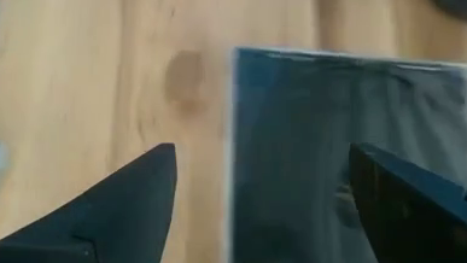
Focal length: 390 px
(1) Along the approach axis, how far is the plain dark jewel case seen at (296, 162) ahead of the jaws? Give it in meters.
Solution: 0.055 m
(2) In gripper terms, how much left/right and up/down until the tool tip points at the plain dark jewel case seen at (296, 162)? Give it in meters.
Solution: 0.018 m right, 0.035 m down
